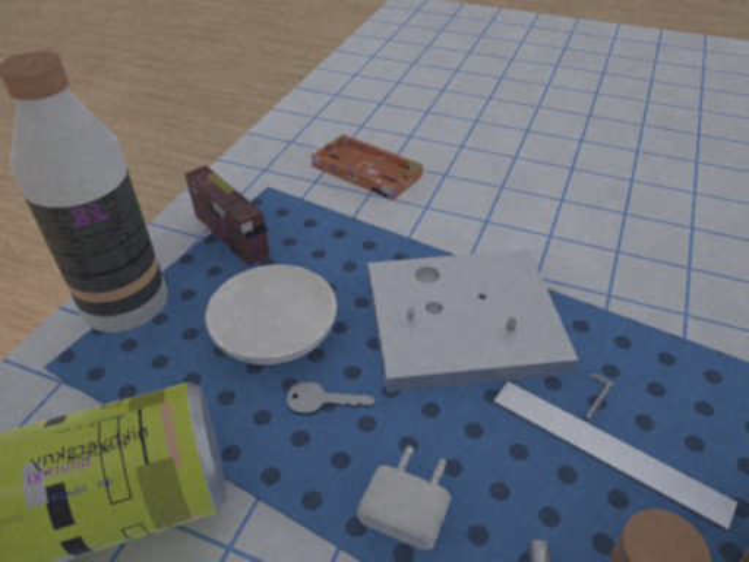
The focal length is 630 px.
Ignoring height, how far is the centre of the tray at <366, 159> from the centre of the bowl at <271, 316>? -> 20.2 cm
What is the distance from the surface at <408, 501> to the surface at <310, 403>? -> 8.9 cm
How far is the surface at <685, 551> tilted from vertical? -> 90°
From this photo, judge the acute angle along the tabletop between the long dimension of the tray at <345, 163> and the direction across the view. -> 36°
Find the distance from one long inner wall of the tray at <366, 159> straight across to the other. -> 3.7 cm
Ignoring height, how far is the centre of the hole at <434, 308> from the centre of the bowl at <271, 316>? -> 10.6 cm
